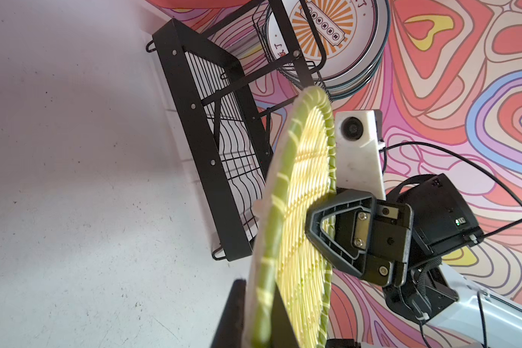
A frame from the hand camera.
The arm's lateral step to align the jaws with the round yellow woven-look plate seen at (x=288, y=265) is 2.1 cm to the right.
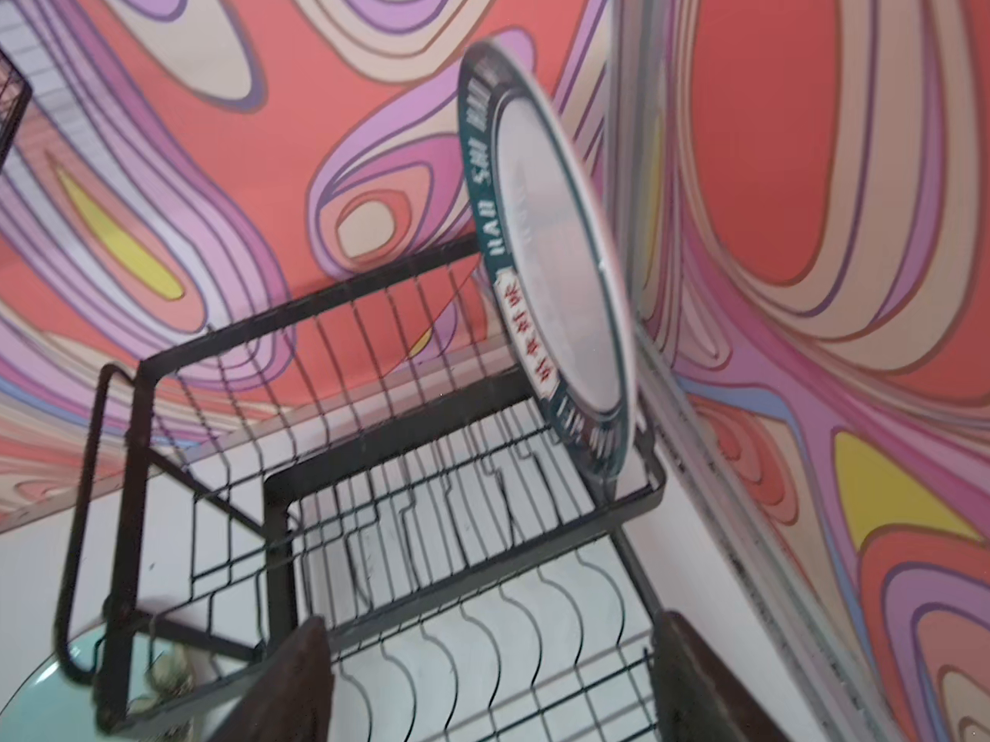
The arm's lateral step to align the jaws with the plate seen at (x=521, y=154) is 1.0 cm to the right.
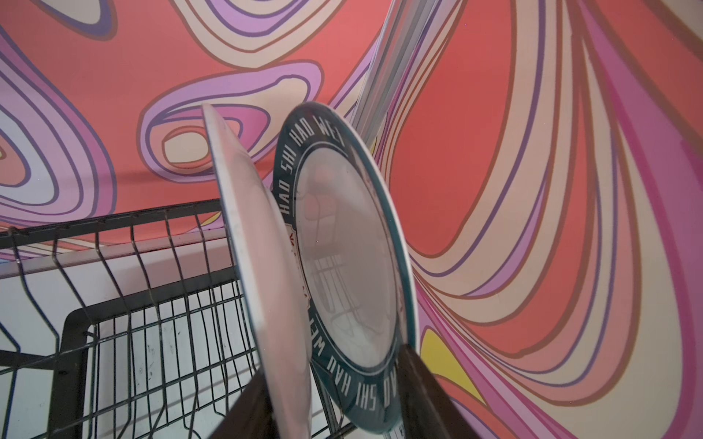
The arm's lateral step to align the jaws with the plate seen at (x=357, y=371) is 0.7 cm to the right.
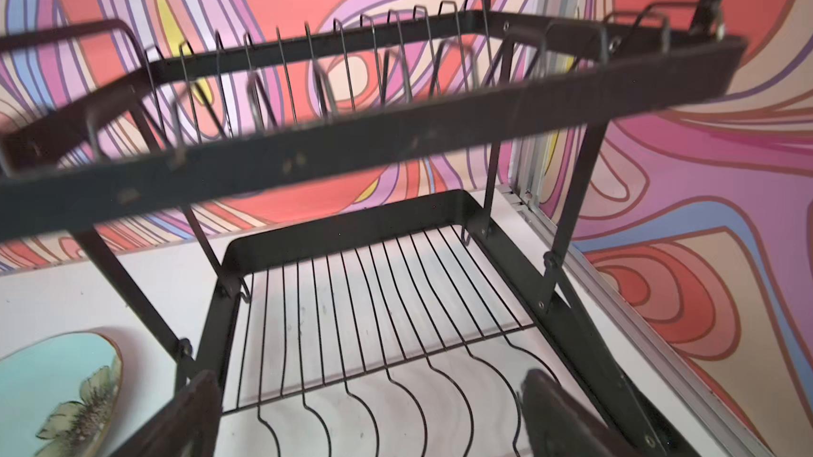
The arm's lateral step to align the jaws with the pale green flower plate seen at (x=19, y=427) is 32.3 cm to the left.
